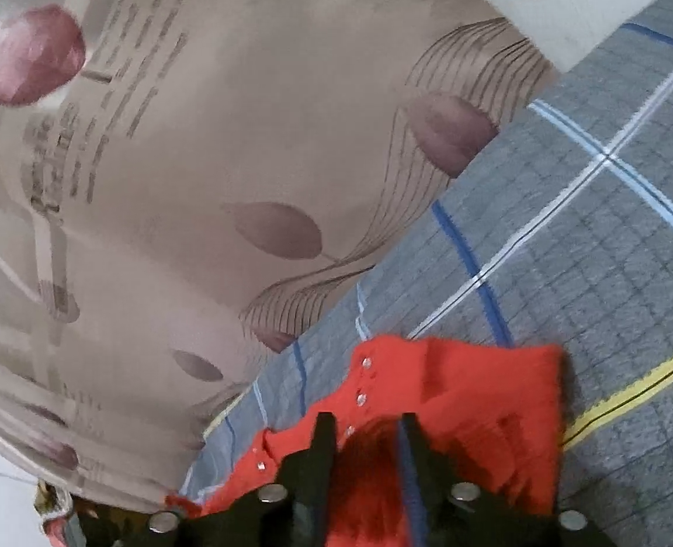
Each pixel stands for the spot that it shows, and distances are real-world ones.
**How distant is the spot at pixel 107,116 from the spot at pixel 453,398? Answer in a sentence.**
The distance from the spot at pixel 453,398 to the spot at pixel 107,116 is 0.286 m.

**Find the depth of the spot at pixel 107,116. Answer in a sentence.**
The spot at pixel 107,116 is at a depth of 0.208 m.

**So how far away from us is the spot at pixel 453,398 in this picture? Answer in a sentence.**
In this image, the depth of the spot at pixel 453,398 is roughly 0.139 m.

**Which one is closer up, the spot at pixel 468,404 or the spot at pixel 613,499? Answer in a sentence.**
Between the spot at pixel 468,404 and the spot at pixel 613,499, the one more in the foreground is the spot at pixel 613,499.

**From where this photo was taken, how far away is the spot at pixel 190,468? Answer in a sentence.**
The range from the camera to the spot at pixel 190,468 is 0.693 m.

